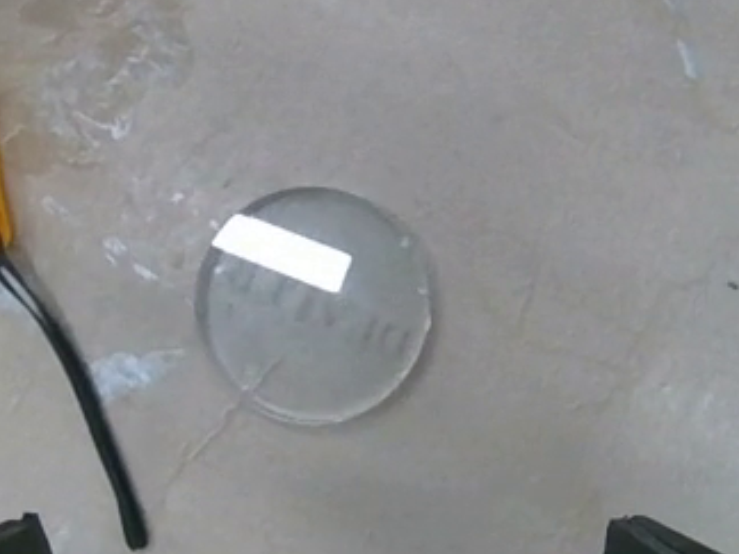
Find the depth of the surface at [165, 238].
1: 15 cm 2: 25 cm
2
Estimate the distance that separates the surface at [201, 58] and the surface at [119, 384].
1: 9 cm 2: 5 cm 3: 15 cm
1
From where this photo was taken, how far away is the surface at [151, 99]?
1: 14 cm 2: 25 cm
2
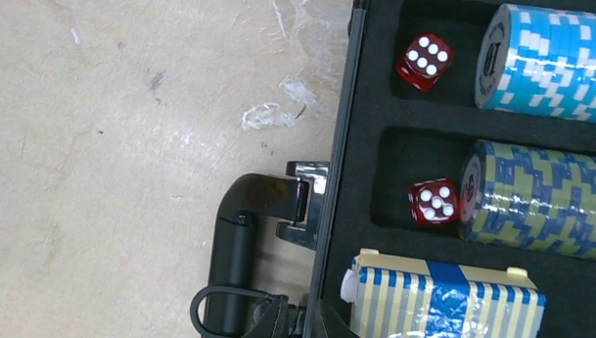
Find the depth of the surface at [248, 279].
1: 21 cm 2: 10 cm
1
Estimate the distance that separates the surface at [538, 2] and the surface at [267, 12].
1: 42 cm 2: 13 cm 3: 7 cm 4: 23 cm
2
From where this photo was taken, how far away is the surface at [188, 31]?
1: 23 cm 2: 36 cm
1
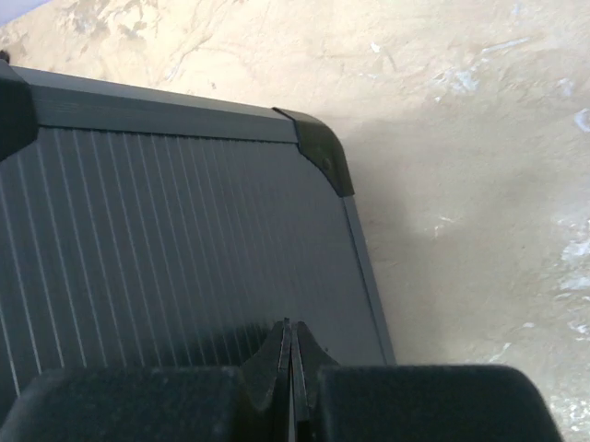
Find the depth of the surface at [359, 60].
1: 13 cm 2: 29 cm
2
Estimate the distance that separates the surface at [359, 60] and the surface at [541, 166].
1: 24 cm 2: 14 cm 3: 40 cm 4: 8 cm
2
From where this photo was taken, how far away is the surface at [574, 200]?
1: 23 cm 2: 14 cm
1
